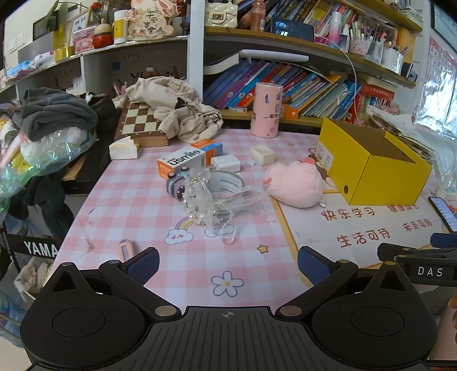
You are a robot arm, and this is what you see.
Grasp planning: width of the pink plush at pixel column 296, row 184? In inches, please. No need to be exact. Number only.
4
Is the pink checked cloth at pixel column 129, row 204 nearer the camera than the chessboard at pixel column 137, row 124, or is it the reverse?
pink checked cloth
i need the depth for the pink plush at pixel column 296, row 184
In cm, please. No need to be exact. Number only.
34
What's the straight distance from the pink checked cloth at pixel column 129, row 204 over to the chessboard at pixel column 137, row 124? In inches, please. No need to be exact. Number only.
11
